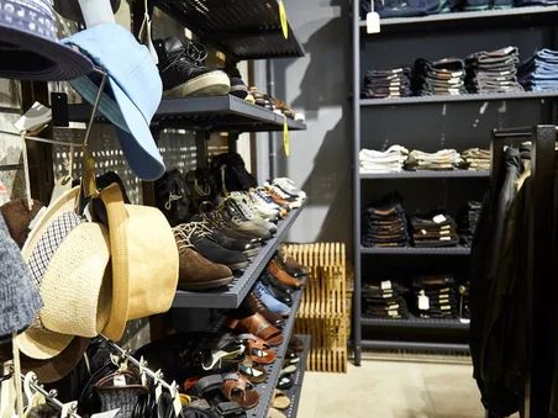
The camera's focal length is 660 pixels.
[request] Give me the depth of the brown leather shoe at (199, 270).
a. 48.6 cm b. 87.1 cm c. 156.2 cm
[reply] c. 156.2 cm
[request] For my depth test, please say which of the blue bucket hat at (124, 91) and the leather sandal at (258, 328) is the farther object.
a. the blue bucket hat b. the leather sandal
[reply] b. the leather sandal
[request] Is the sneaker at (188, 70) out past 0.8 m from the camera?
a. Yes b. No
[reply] a. Yes
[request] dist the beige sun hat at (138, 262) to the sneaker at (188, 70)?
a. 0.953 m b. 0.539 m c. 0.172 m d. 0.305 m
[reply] b. 0.539 m
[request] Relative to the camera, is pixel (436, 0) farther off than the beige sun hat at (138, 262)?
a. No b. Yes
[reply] b. Yes
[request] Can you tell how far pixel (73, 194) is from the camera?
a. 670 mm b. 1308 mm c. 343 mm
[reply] b. 1308 mm
